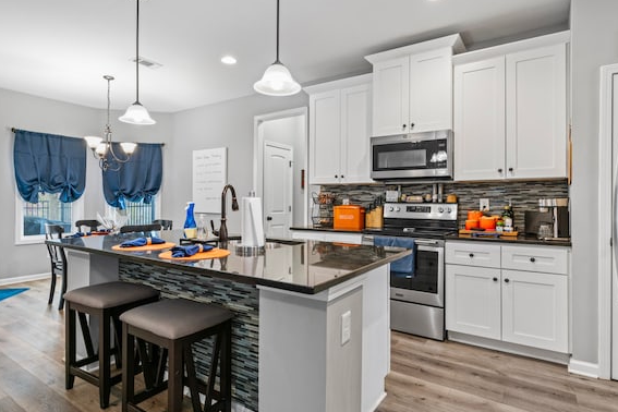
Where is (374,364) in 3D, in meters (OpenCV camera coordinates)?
(0.37, 0.89, 1.98)

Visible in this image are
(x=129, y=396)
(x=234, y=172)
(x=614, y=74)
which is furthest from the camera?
(x=234, y=172)

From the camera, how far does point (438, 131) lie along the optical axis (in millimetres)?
3290

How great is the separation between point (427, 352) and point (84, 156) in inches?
226

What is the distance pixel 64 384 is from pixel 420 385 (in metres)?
2.30

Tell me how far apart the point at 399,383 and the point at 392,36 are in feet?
9.76

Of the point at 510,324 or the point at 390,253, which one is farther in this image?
the point at 510,324

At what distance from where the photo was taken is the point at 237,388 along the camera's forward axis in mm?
1923

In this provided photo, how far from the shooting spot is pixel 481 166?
3195 millimetres

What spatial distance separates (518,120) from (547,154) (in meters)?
0.37

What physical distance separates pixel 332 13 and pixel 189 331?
2.70m

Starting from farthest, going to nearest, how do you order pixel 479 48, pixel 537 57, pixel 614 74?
pixel 479 48 → pixel 537 57 → pixel 614 74

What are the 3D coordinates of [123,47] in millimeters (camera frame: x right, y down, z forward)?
(-1887, -1615, 3627)

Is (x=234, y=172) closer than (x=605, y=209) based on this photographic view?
No

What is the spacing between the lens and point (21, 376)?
237 centimetres

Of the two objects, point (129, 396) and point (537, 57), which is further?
point (537, 57)

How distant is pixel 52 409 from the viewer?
6.55ft

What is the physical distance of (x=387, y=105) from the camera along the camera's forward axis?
3585mm

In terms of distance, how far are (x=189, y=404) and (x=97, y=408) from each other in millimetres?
508

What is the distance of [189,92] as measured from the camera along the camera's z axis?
16.7ft

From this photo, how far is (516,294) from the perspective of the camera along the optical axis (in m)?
2.80

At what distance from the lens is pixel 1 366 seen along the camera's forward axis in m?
2.51

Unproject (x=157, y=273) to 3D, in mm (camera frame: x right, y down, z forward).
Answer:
(-973, 431, 2277)
